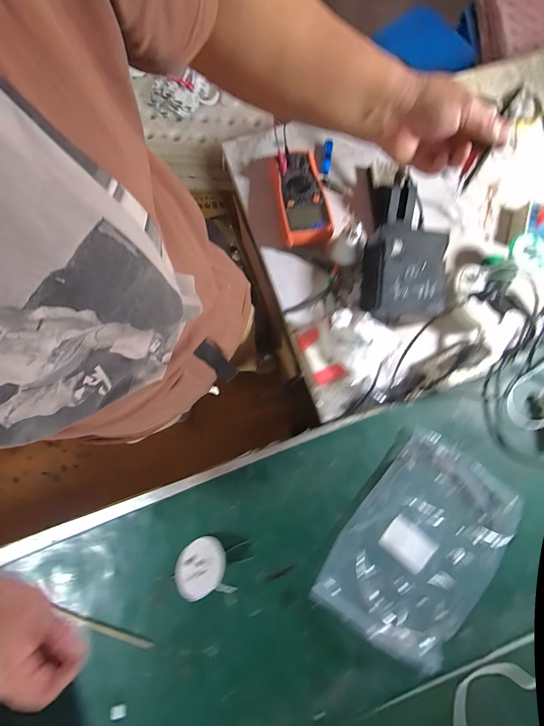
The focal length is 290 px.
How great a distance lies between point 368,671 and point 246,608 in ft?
0.689

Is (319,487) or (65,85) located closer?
(65,85)

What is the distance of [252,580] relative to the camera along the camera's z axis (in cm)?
47.6

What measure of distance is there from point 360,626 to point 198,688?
10.50 inches

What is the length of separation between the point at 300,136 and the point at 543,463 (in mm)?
769

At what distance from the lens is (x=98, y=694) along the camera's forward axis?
1.486 ft

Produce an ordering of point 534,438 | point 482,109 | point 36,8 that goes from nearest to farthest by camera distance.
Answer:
1. point 36,8
2. point 482,109
3. point 534,438

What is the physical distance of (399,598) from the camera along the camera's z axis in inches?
17.94

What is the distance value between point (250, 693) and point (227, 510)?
10.53 inches

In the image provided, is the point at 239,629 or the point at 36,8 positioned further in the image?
the point at 239,629

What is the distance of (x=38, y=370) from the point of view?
0.625 ft

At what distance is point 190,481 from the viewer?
1.636ft

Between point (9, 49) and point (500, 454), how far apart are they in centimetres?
70.9

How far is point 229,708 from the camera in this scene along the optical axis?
449 millimetres

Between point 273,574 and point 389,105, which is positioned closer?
point 389,105

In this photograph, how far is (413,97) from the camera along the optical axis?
0.876ft

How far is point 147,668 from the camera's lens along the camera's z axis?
0.459 metres

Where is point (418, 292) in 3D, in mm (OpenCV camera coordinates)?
(232, -113, 469)

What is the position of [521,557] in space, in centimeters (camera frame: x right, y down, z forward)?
(42.6, 33.2, 50.4)

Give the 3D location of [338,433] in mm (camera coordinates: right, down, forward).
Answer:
(117, 124, 518)

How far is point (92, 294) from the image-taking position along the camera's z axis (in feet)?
0.588

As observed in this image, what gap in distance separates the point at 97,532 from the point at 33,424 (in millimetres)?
371

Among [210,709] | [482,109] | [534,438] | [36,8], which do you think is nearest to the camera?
[36,8]
